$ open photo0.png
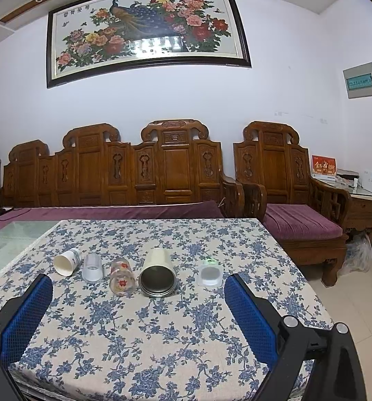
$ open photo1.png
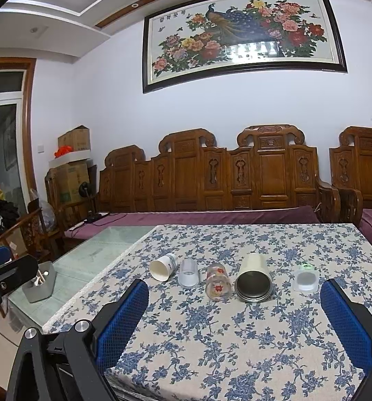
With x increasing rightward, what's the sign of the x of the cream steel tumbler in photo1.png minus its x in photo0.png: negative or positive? Positive
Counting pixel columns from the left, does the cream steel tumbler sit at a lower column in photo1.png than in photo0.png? No
